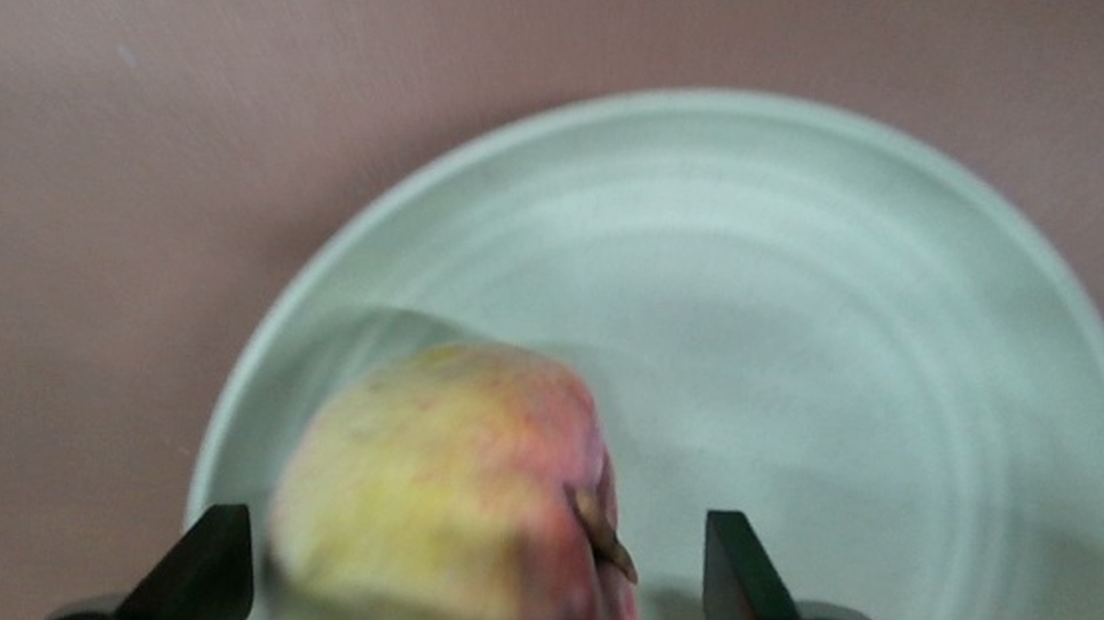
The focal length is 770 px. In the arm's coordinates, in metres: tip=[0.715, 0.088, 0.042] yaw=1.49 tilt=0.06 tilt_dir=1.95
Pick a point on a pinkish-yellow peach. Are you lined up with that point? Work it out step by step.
Pinkish-yellow peach: at (449, 533)
Where the gripper would land: (484, 527)
Error right in the picture ≈ -0.007 m
Error up in the picture ≈ 0.010 m
Picture right, in the arm's axes = (cos(yaw), sin(yaw)) = (cos(1.49), sin(1.49)) = (0.081, 0.997)
Picture up, in the arm's axes = (-sin(yaw), cos(yaw)) = (-0.997, 0.081)
Move = error right × picture right + error up × picture up = -0.007 × (0.081, 0.997) + 0.010 × (-0.997, 0.081) = (-0.011, -0.006) m
Target = tip + move = (0.715, 0.088) + (-0.011, -0.006) = (0.704, 0.082) m
Length of the move = √((-0.011)² + (-0.006)²) = 0.013 m
Lined up (within 0.02 m)? 0.013 < 0.02, so yes
